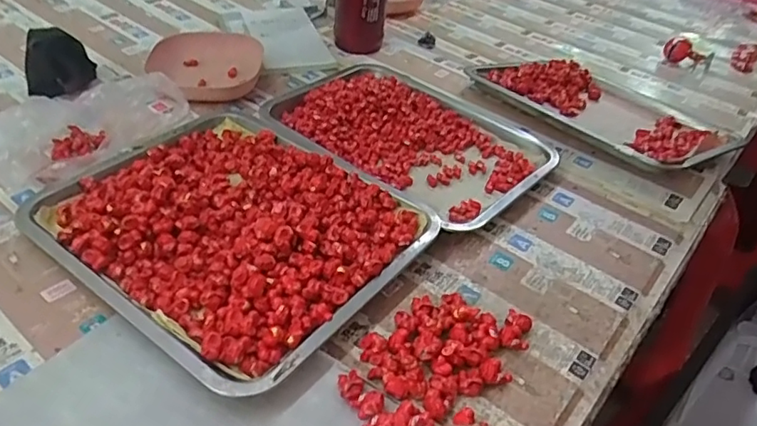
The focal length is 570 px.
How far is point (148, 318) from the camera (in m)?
0.501
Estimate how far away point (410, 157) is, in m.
0.652
